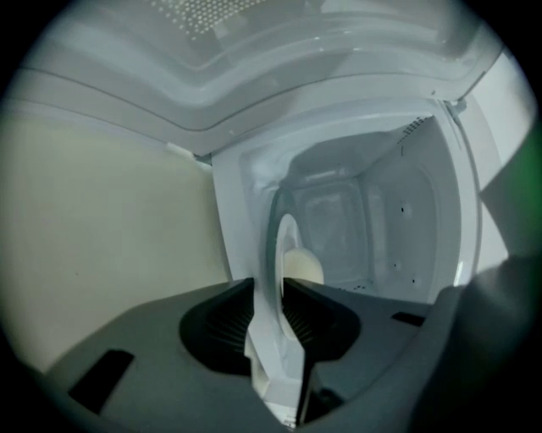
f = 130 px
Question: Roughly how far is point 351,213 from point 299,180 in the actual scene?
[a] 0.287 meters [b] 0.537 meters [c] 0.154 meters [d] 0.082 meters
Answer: c

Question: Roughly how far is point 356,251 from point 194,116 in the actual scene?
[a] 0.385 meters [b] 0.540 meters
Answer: a

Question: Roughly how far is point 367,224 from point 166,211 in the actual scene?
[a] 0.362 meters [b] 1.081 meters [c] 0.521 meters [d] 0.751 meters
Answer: a

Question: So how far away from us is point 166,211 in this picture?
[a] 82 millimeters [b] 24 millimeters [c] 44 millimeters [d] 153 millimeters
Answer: a

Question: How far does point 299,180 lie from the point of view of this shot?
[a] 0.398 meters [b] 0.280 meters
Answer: b

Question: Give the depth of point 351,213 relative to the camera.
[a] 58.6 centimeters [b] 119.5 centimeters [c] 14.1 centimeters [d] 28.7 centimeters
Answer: d

